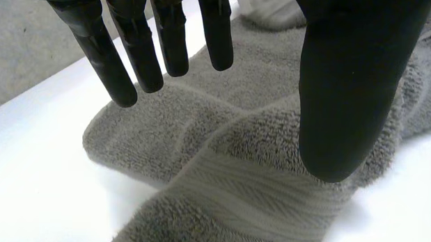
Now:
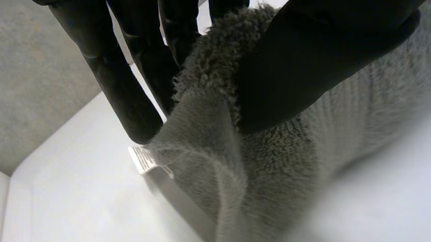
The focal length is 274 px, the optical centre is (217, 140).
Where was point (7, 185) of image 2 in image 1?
out of view
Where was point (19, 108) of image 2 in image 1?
out of view
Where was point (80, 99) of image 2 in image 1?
[3, 93]
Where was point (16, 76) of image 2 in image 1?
out of view
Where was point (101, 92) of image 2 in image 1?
[31, 88]
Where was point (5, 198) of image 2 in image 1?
out of view
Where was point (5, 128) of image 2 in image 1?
out of view
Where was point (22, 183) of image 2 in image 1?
out of view
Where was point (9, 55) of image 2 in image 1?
out of view
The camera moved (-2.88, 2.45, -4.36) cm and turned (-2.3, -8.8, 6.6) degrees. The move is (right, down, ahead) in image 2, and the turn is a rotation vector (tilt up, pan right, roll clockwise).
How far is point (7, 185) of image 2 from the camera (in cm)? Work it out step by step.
In image 1: out of view, so can't triangulate
Depth ≈ 58.8 cm
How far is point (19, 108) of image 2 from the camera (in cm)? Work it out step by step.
In image 1: out of view, so can't triangulate
Depth ≈ 61.9 cm
